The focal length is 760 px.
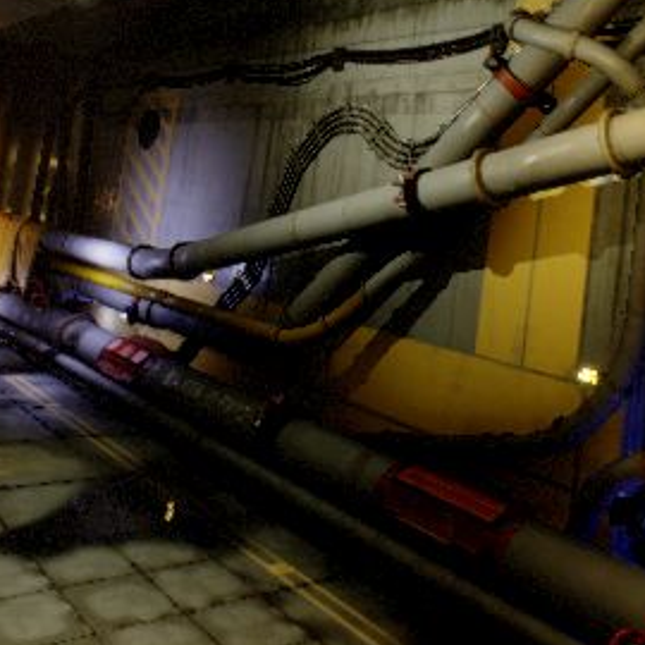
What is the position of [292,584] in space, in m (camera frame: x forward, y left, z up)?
(7.51, 0.27, -2.22)

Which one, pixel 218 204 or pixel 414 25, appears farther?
pixel 218 204

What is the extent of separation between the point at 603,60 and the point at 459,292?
10.8ft

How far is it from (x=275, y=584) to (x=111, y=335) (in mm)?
7766

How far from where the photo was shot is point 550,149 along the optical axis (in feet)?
23.0

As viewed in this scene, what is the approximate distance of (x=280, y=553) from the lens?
26.7 ft

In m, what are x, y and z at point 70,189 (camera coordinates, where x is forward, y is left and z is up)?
(18.55, 6.21, 3.35)

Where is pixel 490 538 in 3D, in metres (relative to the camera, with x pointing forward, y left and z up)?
(7.55, -1.53, -1.85)

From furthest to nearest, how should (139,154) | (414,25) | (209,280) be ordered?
(139,154) → (209,280) → (414,25)

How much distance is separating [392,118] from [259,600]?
20.3ft

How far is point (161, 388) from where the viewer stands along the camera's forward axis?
39.7 ft

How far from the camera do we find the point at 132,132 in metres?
16.2

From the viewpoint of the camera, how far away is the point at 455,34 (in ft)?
30.9

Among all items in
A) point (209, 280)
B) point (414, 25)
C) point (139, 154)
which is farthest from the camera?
point (139, 154)

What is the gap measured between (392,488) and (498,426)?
1433 millimetres

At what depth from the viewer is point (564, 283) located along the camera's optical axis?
830 centimetres

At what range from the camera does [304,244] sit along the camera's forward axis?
9964 millimetres

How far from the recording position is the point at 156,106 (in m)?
15.5

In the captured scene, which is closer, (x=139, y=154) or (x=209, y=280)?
(x=209, y=280)

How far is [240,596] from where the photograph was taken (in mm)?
7144

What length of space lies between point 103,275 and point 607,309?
375 inches

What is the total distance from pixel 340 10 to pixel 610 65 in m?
5.33
